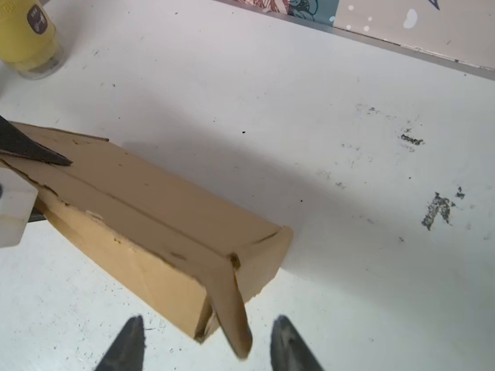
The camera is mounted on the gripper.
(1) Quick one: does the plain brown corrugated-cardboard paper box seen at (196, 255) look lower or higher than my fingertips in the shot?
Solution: higher
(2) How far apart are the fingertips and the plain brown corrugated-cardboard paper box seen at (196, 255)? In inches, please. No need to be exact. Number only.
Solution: 3
